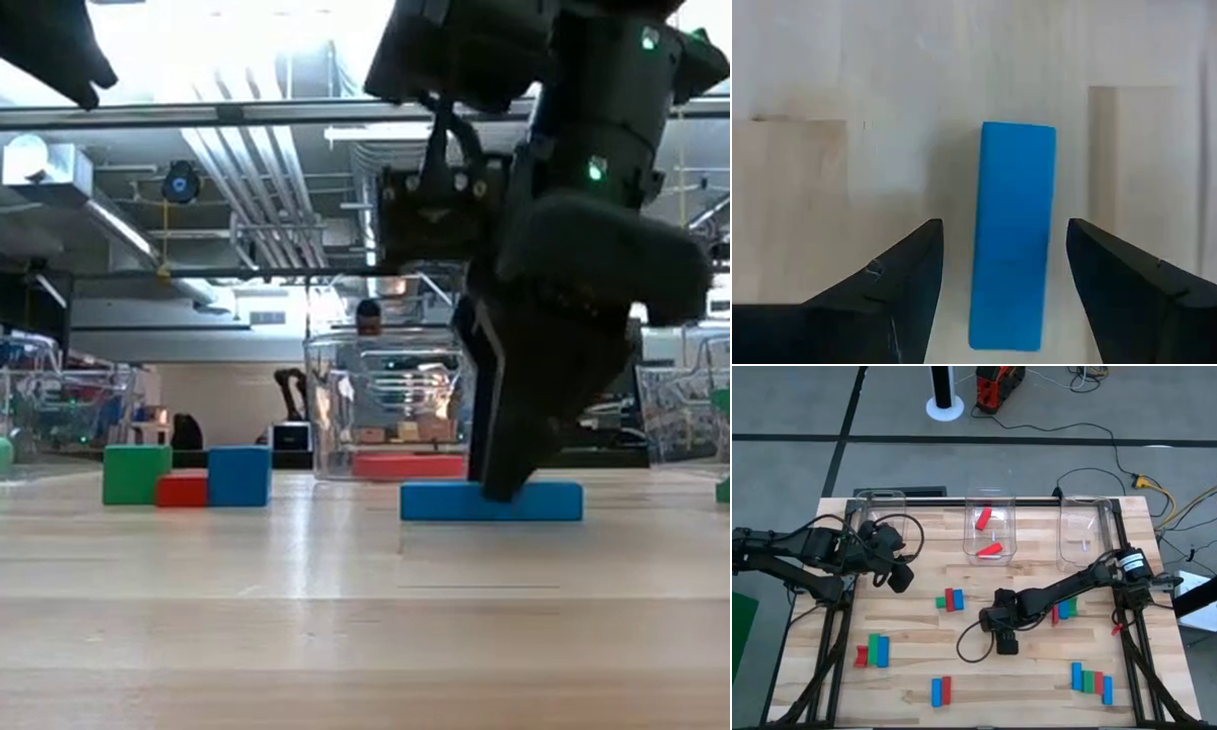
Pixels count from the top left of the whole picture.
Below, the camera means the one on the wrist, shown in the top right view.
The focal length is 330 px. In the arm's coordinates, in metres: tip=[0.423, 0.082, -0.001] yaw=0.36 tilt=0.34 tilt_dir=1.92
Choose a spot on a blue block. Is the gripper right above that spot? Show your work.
Blue block: pixel (1013, 234)
Spot straight below the gripper: (1013, 234)
Error right in the image ≈ -0.001 m
Error up in the image ≈ 0.001 m
Image right, in the arm's axes = (cos(yaw), sin(yaw)) = (cos(0.36), sin(0.36)) = (0.936, 0.352)
Image up, in the arm's axes = (-sin(yaw), cos(yaw)) = (-0.352, 0.936)
Move = error right × image right + error up × image up = -0.001 × (0.936, 0.352) + 0.001 × (-0.352, 0.936) = (-0.001, 0.001) m
Goal = tip + move = (0.423, 0.082) + (-0.001, 0.001) = (0.422, 0.083) m
Length of the move = √((-0.001)² + 0.001²) = 0.001 m
Lined up (within 0.02 m)? 0.001 < 0.02, so yes
